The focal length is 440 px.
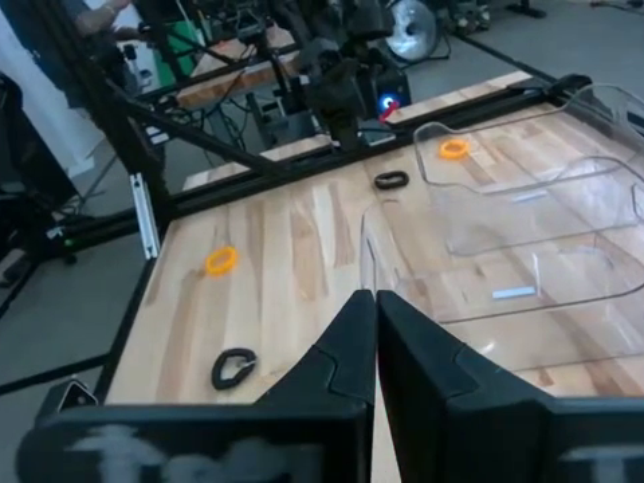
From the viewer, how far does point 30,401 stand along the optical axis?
183.9 centimetres

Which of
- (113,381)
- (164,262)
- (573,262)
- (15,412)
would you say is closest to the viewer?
(573,262)

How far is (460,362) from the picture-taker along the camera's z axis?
0.068 m

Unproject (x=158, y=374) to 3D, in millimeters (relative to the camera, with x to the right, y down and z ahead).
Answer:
(-187, 154, 509)

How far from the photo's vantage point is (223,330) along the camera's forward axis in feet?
1.763

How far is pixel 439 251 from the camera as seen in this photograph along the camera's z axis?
0.531 metres

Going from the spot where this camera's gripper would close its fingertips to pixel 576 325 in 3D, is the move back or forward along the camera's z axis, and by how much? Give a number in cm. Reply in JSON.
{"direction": "forward", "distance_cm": 28.3}

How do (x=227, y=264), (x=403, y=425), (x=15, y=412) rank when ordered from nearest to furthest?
(x=403, y=425)
(x=227, y=264)
(x=15, y=412)

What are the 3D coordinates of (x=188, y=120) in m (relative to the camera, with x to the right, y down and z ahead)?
(-0.566, -0.519, 1.874)

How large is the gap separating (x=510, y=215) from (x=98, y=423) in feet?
1.871

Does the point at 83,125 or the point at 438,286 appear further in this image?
the point at 83,125

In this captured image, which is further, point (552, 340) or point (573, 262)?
point (573, 262)

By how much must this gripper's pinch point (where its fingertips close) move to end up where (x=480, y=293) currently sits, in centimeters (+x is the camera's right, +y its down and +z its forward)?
(15.5, 3.7, 34.9)

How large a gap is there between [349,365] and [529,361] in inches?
14.47

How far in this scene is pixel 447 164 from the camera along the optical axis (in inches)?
26.97

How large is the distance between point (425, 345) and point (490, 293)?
0.413 meters

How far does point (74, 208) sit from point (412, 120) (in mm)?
3227

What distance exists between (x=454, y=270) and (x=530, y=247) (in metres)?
0.091

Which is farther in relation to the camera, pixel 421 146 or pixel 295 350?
pixel 421 146

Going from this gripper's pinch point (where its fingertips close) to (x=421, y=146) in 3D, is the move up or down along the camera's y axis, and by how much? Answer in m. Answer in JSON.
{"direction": "up", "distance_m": 0.183}

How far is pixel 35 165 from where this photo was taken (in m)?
3.035

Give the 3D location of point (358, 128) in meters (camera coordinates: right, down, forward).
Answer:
(0.070, -0.210, 0.804)

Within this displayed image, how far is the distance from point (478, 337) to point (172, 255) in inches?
19.70

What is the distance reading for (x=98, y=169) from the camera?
3.826 m

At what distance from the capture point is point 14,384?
6.403ft

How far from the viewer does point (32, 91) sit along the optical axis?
337.1 cm

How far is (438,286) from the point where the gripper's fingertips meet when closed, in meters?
0.394
